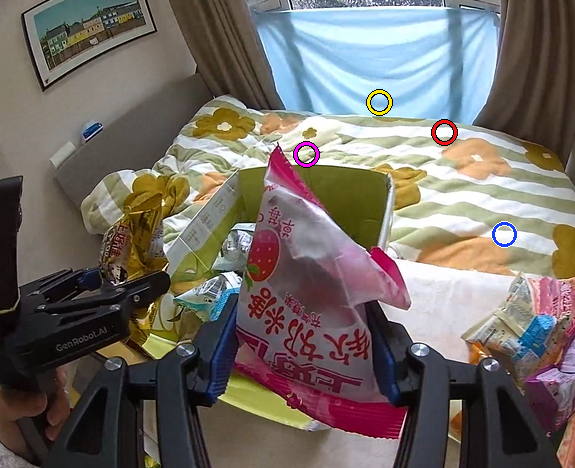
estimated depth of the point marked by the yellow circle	1205 millimetres
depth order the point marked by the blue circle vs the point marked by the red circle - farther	the point marked by the red circle
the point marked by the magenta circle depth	957 millimetres
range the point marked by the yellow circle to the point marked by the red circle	506 millimetres
